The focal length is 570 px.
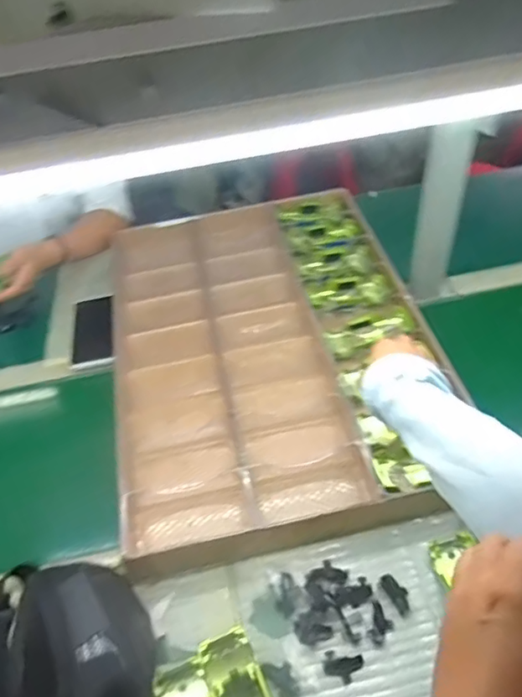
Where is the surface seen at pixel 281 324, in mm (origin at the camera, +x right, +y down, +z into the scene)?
(33, -41, 941)

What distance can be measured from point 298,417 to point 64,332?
1.461 feet

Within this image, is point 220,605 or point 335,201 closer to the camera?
point 220,605

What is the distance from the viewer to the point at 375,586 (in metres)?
0.632

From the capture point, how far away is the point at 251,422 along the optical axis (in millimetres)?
784

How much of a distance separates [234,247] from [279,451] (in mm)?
460

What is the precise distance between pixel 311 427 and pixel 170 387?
0.685ft

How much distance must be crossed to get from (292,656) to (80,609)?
22.7 centimetres

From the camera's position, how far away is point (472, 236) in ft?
4.852

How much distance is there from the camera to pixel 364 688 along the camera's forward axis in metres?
0.562

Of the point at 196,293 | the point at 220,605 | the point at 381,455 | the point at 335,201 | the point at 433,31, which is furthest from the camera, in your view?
the point at 335,201

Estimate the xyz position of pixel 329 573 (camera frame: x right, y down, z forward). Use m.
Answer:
(0.077, 0.251, 0.637)

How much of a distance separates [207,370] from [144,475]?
179 millimetres

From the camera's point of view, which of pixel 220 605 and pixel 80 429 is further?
pixel 80 429

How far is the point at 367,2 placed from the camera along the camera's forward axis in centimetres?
29.6

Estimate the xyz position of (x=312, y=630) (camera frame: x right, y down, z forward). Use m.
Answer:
(0.053, 0.295, 0.596)

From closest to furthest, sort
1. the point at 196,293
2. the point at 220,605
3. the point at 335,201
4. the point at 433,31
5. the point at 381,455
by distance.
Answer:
the point at 433,31 < the point at 220,605 < the point at 381,455 < the point at 196,293 < the point at 335,201

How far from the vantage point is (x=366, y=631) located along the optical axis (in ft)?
1.968

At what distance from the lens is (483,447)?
15.58 inches

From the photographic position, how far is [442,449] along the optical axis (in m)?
0.417

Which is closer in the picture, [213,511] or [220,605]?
[220,605]

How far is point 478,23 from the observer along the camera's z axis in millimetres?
415

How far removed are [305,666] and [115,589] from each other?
0.215 meters
